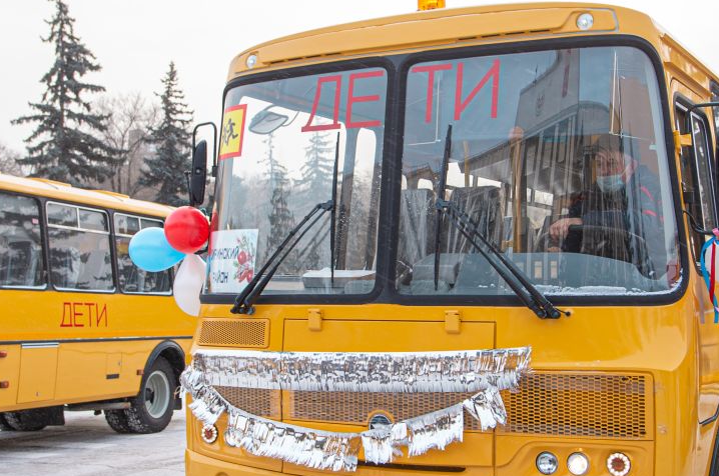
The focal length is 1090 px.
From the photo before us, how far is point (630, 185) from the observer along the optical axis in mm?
4683

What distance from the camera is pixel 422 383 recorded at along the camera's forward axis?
4.67 m

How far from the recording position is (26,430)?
1396cm

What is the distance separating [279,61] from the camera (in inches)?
220

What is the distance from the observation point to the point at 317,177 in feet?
17.2

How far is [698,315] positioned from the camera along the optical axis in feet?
15.6

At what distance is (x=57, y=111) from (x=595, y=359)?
142ft

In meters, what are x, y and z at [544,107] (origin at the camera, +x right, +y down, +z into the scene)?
(0.82, -0.58, 4.84)

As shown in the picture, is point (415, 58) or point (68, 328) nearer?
point (415, 58)

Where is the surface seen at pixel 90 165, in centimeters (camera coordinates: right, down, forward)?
(-1131, -305, 4575)

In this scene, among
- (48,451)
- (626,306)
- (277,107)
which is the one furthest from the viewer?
(48,451)

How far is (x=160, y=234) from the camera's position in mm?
6572

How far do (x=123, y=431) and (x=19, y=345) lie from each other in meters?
2.96

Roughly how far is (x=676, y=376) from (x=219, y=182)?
2.58 meters

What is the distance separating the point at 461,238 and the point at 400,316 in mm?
443

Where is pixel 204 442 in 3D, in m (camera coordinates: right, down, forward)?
(-0.78, 1.04, 5.45)

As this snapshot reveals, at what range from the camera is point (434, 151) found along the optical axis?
4.98m

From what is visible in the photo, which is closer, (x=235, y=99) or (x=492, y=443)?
(x=492, y=443)

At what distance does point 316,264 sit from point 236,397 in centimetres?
78

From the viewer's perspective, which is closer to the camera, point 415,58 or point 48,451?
point 415,58

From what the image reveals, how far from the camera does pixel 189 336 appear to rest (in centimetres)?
1479

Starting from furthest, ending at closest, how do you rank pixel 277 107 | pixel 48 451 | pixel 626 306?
pixel 48 451, pixel 277 107, pixel 626 306

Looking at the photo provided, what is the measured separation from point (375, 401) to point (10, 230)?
7669 mm
